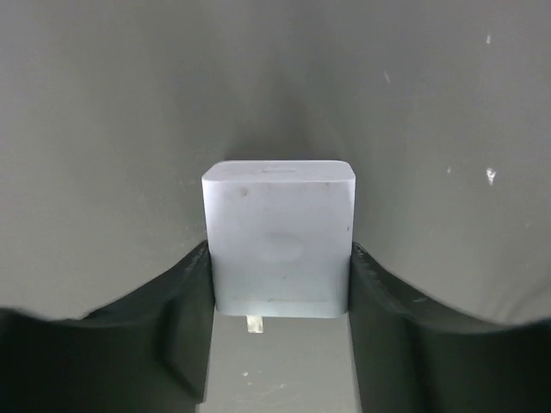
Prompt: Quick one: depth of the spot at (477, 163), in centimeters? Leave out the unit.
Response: 13.5

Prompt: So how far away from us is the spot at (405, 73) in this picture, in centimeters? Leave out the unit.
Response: 12.5

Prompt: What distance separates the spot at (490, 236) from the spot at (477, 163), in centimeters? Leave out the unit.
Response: 3.4

